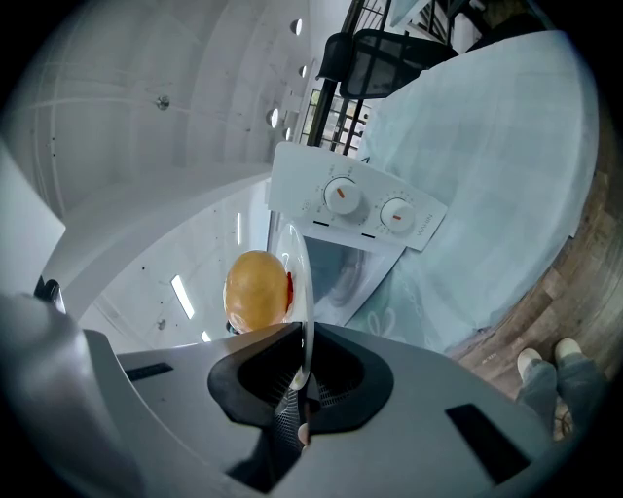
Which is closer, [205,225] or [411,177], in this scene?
[411,177]

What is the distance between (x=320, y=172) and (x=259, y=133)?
5480 millimetres

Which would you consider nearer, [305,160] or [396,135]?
[305,160]

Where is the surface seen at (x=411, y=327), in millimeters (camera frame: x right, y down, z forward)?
(165, 127, 198)

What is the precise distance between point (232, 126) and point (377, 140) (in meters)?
4.15

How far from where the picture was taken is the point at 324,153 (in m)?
0.14

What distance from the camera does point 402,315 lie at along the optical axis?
0.738 feet

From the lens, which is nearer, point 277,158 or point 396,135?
point 277,158

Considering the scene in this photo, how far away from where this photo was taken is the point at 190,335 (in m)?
3.00

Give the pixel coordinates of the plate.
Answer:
(300, 283)

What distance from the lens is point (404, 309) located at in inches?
8.83

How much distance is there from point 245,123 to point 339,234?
485.1 cm

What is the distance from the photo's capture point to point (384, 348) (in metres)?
0.06

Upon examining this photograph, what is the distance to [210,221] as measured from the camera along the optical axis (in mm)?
3492

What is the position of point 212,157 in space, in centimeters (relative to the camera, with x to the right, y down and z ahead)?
(-220.0, -208.7, 263.5)

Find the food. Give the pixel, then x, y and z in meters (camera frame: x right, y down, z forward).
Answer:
[255, 289], at (-0.048, 0.035, 0.122)

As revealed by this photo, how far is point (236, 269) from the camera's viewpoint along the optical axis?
5.01 inches

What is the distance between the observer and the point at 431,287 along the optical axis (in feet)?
0.60

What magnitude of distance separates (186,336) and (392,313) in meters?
4.79
